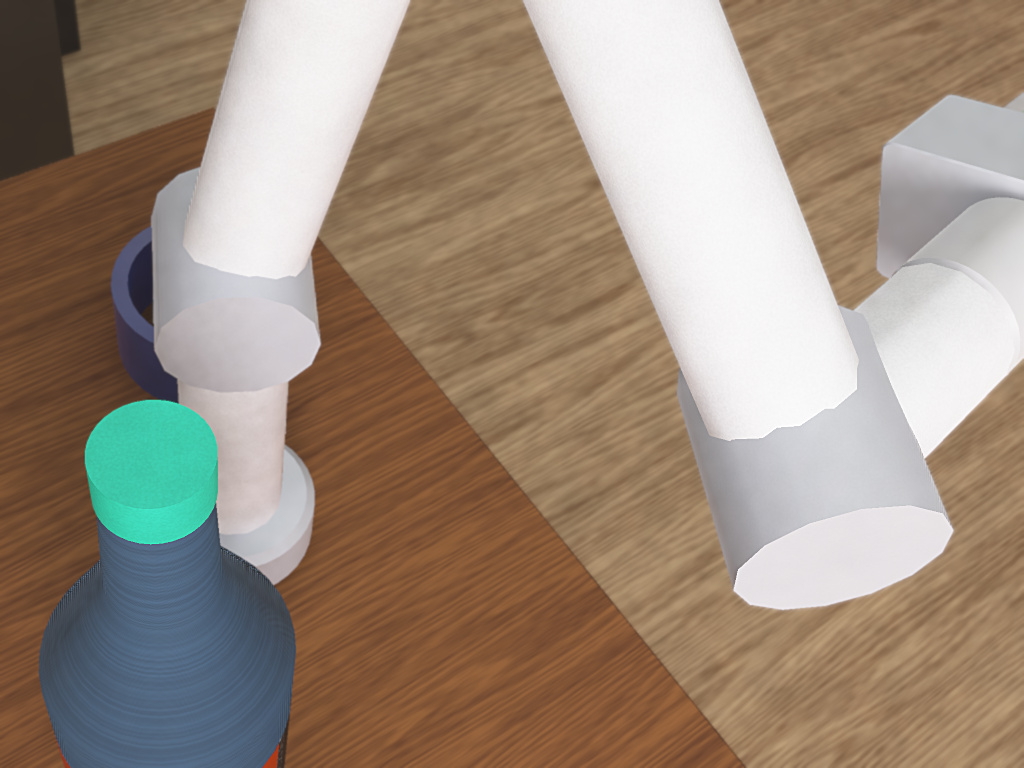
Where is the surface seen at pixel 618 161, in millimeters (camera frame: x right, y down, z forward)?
(26, -54, 312)

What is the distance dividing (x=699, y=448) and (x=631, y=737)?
0.292 meters

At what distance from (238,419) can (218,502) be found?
0.223 feet

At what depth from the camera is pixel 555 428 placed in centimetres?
169.1

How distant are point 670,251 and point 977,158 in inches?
5.64

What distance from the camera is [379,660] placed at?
60.1 cm

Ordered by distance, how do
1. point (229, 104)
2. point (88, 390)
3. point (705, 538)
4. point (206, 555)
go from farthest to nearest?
point (705, 538)
point (88, 390)
point (229, 104)
point (206, 555)

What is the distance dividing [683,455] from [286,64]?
4.519ft

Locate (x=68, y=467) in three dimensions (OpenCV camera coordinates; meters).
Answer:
(-0.217, 0.041, 0.629)

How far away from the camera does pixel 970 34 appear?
2359mm

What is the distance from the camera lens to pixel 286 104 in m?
0.380

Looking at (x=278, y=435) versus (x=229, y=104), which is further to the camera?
(x=278, y=435)

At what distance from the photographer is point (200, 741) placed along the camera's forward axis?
369 millimetres

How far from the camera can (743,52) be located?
87.07 inches

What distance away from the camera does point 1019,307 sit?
367mm

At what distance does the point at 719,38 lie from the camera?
1.001 feet

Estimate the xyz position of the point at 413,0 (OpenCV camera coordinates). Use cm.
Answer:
(-16.3, -63.6, 213.6)

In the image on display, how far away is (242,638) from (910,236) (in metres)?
0.252

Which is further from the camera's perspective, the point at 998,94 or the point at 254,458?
the point at 998,94

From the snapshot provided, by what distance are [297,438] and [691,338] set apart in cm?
37.3

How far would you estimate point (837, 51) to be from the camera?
2.260 meters

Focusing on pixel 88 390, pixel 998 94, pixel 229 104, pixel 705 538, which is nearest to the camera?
pixel 229 104
